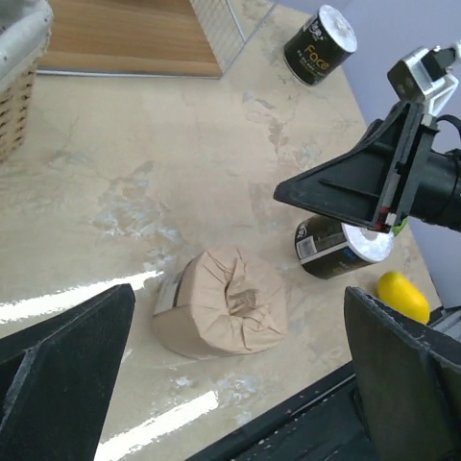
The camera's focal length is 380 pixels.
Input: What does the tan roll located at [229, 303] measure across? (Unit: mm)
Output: 109
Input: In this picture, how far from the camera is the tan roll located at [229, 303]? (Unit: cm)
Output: 34.4
